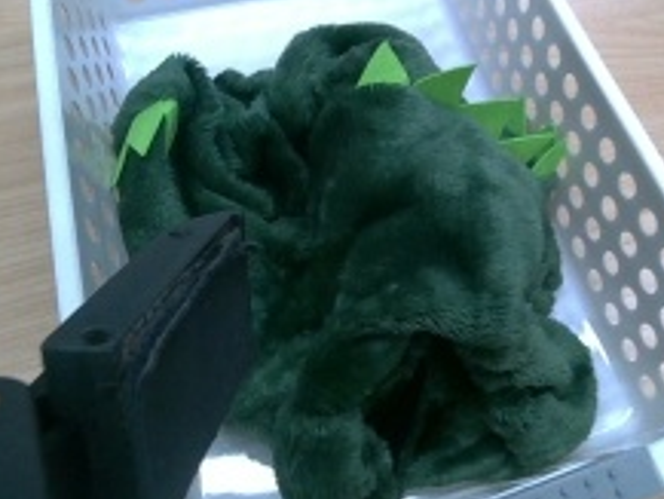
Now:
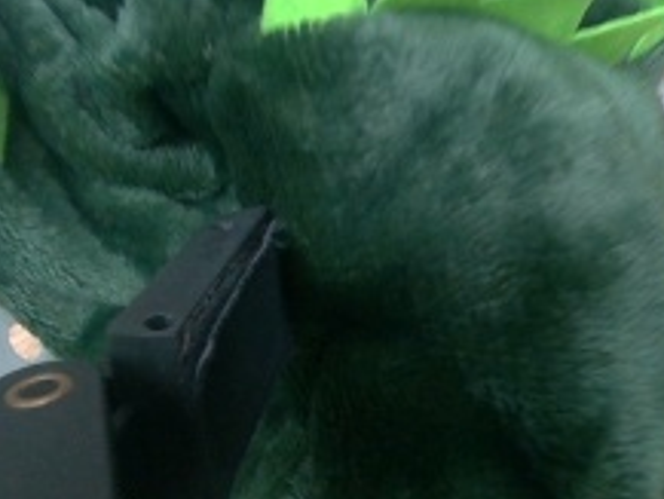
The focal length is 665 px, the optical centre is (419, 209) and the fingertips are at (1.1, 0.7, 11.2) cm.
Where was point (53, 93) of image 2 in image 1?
[206, 129]
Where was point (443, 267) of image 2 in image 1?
[431, 174]
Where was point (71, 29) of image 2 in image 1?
[224, 103]
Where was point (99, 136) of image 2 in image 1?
[217, 162]
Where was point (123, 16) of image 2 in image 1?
[255, 104]
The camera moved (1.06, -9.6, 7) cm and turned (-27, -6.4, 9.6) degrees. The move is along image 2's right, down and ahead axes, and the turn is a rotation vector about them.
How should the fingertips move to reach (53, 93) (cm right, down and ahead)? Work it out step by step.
Same point in image 1: (206, 129)
Lens distortion: small
With the camera's turn undone = (206, 129) rotated by (27, 6.4, -9.6) degrees = (216, -186)
Shift in y = -186 - 93 = -279 px
Pixels from centre = -186 - 209 = -395 px
Depth = (focal length * move down - pixels from centre * move ahead) / shift = (665 * (-9.6) - (-395) * 7) / (-279) = (-6384 - (-2765)) / (-279) = -3619 / (-279) = 13.0 cm
Right of the camera = (x - centre x) * depth / focal length = (53 - 419) * 13.0 / 665 = -7.2 cm
Down from the camera = (y - centre y) * depth / focal length = (93 - 209) * 13.0 / 665 = -2.3 cm
Offset = (right, down, depth) - fingertips = (-7.2, -2.3, 13.0) - (1.1, 0.7, 11.2) = (-8.3, -3.0, 1.8) cm
Between the fingers? no
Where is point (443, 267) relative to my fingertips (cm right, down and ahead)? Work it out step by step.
Same point in image 1: (431, 174)
Lens distortion: small
With the camera's turn undone = (431, 174) rotated by (27, 6.4, -9.6) degrees = (478, -185)
Shift in y = -185 - 267 = -452 px
Pixels from centre = -185 - 209 = -394 px
Depth = (focal length * move down - pixels from centre * move ahead) / shift = (665 * (-9.6) - (-394) * 7) / (-452) = (-6384 - (-2758)) / (-452) = -3626 / (-452) = 8.0 cm
Right of the camera = (x - centre x) * depth / focal length = (443 - 419) * 8.0 / 665 = 0.3 cm
Down from the camera = (y - centre y) * depth / focal length = (267 - 209) * 8.0 / 665 = 0.7 cm
Offset = (right, down, depth) - fingertips = (0.3, 0.7, 8.0) - (1.1, 0.7, 11.2) = (-0.8, 0.0, -3.2) cm
Between the fingers? maybe
